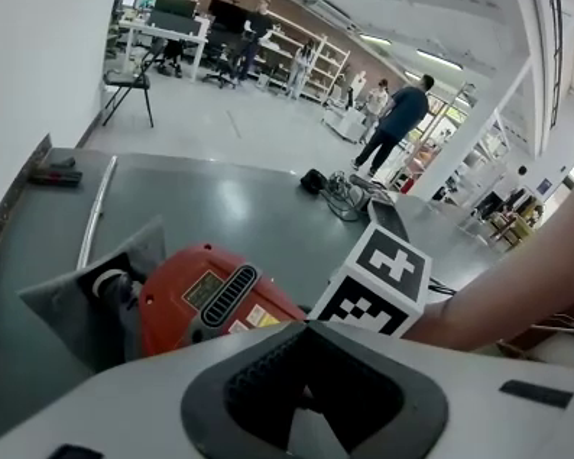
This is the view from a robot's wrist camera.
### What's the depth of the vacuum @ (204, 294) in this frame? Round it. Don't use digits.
Twenty-nine centimetres

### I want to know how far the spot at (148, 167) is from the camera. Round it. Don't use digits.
One hundred three centimetres

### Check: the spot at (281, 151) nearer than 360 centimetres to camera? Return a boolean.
True

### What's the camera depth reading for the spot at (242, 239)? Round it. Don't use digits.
Ninety-eight centimetres

